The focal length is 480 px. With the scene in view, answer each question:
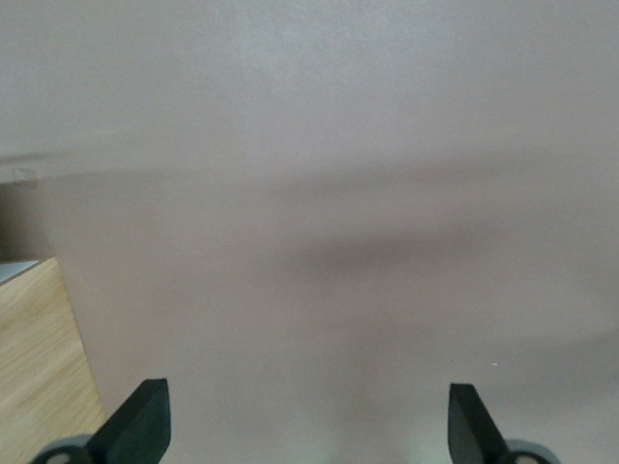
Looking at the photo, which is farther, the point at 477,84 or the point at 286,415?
the point at 286,415

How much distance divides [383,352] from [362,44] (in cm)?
37.7

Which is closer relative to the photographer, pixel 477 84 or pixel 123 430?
pixel 123 430

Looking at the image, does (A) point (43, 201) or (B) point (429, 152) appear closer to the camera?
(B) point (429, 152)

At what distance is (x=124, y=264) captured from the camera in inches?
23.97

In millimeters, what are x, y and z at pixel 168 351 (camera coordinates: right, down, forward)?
(-184, 157, 642)

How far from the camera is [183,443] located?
2.254 feet

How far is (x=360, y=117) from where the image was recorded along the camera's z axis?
0.526 metres

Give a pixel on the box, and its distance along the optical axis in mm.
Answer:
[10, 352], 532 mm

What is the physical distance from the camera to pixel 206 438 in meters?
0.681

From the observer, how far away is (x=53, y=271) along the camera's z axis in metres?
0.610

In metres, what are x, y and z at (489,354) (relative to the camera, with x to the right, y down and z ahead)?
(0.232, 0.158, 0.600)

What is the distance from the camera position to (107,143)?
1.848 feet

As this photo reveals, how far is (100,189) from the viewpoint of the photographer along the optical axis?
582 millimetres

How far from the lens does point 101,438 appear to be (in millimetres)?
122

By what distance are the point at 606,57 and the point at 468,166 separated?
0.184 metres

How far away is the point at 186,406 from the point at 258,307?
18.7 cm

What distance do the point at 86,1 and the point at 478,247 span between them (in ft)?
1.695
